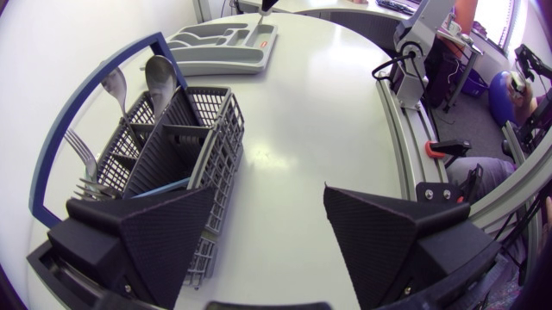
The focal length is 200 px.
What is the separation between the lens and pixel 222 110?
0.205 m

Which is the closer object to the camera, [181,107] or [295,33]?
[181,107]

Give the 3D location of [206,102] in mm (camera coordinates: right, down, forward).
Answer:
(-82, -51, 251)

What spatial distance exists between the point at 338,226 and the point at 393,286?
45 millimetres

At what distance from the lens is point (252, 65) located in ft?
1.333

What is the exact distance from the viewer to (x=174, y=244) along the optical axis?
0.201 feet

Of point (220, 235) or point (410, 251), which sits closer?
point (410, 251)

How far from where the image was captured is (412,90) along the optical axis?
0.282 m

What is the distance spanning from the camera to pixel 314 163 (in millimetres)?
292

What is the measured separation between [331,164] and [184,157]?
215 millimetres

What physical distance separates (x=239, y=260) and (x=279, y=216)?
79mm

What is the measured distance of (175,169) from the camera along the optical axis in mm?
238

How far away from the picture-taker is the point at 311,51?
0.503m

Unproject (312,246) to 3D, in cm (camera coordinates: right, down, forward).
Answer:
(5.7, 13.5, 21.8)

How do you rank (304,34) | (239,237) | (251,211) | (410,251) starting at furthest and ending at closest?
(304,34)
(251,211)
(239,237)
(410,251)

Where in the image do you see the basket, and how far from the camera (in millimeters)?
[177,141], 225 millimeters

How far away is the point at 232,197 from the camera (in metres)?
0.267

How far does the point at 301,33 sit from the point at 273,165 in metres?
0.512
